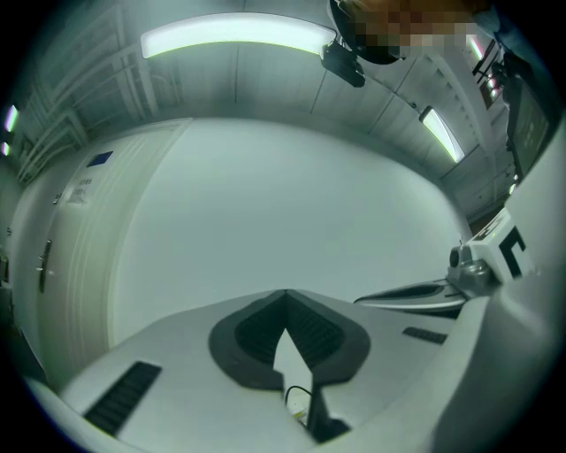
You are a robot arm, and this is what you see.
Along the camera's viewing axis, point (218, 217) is 42.2 centimeters out.
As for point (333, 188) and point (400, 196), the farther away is point (400, 196).
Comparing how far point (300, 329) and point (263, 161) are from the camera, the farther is point (263, 161).
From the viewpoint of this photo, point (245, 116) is 74.7 centimeters away.
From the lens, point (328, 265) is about 43.9 centimeters away.
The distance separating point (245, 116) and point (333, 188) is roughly 77.6 centimeters.
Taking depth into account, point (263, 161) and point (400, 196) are 93.9 centimeters apart.
